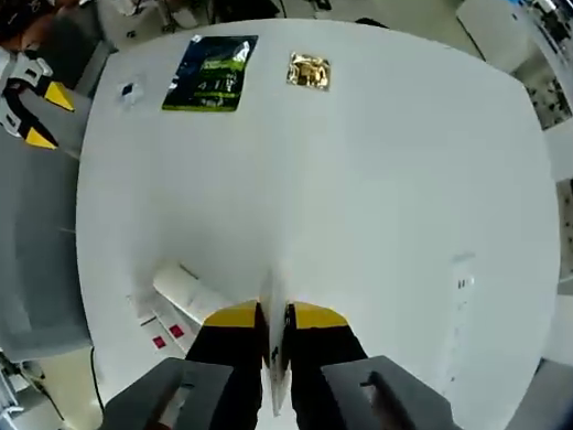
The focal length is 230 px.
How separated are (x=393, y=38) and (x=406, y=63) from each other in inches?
2.78

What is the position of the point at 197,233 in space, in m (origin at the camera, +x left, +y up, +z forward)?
(0.107, -0.023, 0.267)

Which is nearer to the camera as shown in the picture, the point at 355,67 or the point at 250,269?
the point at 250,269

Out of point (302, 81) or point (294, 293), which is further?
point (302, 81)

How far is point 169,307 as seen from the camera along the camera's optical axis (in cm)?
23.3

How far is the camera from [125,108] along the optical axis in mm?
276

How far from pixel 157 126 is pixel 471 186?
497 mm

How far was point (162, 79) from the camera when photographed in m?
0.283

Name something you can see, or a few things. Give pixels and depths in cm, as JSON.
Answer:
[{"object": "bottle", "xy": [186, 292], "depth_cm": 22.5}]

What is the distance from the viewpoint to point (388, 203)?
28.3 cm

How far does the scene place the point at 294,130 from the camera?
0.286m

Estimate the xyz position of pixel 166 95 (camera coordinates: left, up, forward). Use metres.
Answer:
(0.176, 0.175, 0.279)

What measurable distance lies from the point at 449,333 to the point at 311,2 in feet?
6.437

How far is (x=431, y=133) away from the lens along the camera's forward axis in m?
0.299

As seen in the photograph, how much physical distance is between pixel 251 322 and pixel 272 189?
7.95 inches

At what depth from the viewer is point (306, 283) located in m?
0.268

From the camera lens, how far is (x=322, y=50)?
303mm
